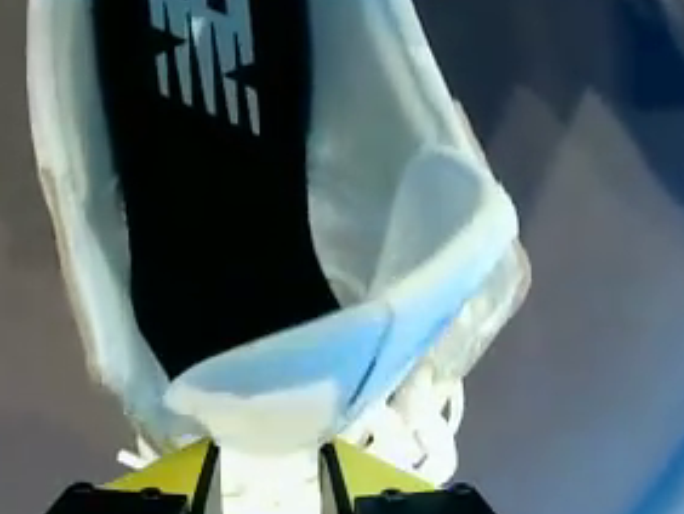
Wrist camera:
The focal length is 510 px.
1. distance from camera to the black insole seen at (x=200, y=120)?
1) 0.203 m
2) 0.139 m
2
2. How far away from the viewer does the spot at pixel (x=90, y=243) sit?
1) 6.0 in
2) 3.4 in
2
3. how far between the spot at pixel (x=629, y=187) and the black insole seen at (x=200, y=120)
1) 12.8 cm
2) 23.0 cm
2
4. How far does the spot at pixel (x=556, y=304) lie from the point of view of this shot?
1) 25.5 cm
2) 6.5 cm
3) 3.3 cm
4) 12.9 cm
1
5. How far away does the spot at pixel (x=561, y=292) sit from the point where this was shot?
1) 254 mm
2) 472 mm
1
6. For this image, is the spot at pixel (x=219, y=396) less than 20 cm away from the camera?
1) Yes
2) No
1
